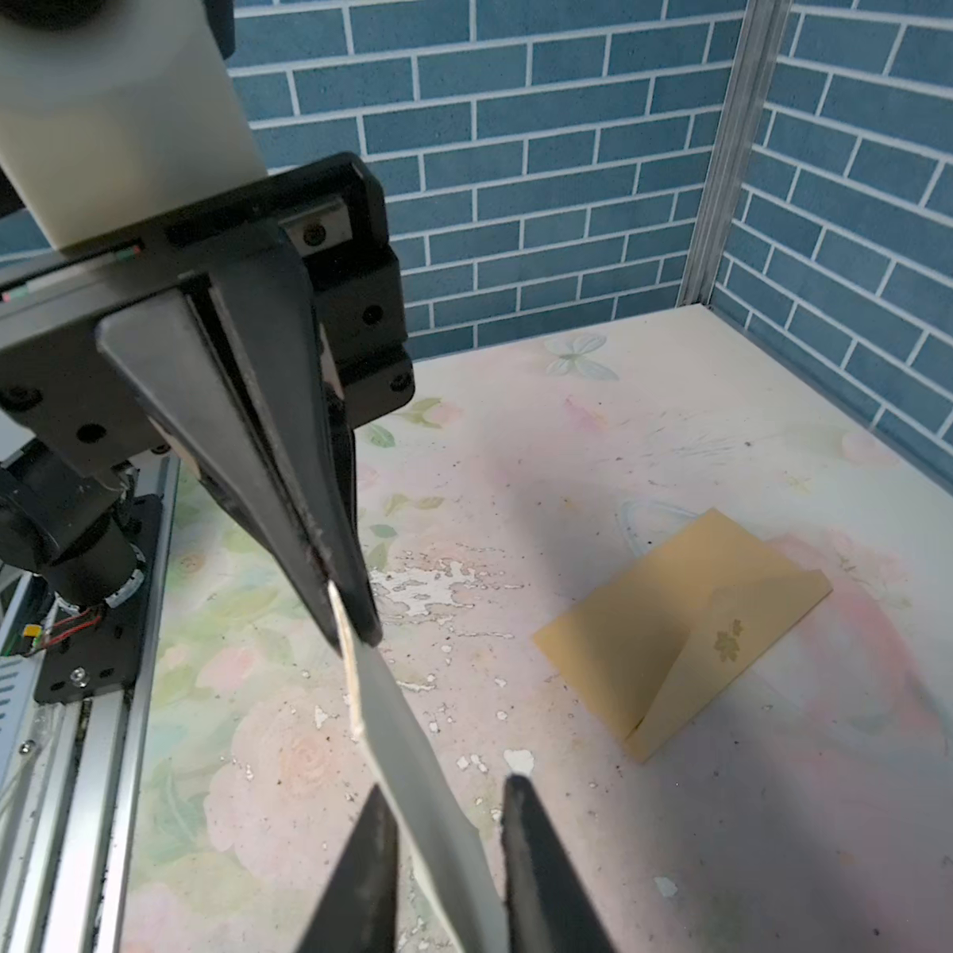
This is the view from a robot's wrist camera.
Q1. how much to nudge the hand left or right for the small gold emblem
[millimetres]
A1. It's 216 millimeters right.

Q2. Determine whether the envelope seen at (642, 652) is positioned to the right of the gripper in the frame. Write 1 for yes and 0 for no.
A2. 1

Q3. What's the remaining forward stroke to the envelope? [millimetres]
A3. 250 millimeters ahead.

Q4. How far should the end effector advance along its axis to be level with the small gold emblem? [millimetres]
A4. 251 millimeters in the pointing direction.

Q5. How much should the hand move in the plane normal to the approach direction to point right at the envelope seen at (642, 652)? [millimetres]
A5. It's 153 millimeters right and 191 millimeters down in the gripper's frame.

